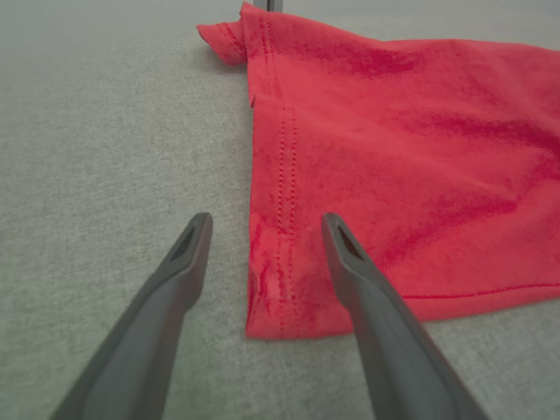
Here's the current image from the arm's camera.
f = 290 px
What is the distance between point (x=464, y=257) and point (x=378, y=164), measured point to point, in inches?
2.1 in
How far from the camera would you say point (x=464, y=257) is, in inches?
4.8 in
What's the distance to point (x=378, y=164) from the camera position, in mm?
130 mm
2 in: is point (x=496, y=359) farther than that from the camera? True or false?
True
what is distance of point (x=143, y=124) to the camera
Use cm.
16.8 cm
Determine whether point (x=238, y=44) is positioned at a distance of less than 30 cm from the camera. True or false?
True
